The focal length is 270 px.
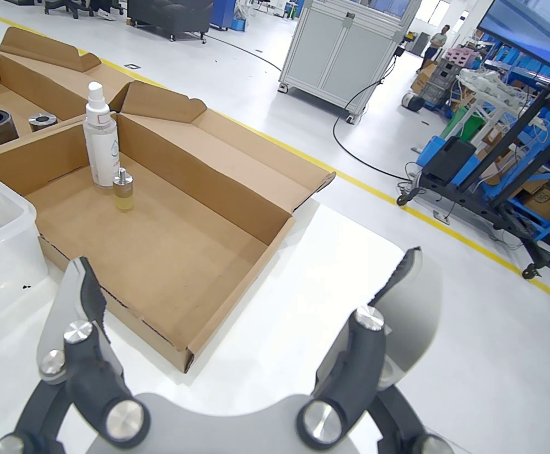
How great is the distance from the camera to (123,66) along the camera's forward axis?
222.8 cm

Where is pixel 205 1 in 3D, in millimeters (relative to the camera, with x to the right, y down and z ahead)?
(-953, -3117, 3551)

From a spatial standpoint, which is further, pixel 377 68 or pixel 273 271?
pixel 377 68

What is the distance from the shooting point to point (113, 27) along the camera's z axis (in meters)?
3.072

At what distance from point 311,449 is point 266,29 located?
7347 mm

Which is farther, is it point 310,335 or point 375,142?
point 375,142

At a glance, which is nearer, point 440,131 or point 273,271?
point 273,271

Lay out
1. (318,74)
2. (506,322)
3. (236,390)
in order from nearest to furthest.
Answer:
(236,390)
(506,322)
(318,74)

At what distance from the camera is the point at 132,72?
219.3 centimetres

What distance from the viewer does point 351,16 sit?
2557 millimetres

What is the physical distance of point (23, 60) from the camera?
427mm

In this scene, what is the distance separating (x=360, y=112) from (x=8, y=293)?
3179 mm

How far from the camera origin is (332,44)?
8.967ft

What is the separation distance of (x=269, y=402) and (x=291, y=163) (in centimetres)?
44.9

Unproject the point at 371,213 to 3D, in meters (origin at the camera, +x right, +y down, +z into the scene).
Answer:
(0.612, -0.086, 1.804)

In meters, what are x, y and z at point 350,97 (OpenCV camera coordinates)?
(0.757, -1.324, 2.849)

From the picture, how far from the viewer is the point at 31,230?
197mm

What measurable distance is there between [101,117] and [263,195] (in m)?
0.227

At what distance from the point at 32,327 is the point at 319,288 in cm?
34.3

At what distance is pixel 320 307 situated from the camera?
35.8 cm

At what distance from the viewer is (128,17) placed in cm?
330.8

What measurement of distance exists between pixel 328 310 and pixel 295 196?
196mm

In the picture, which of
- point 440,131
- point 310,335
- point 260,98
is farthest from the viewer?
point 440,131
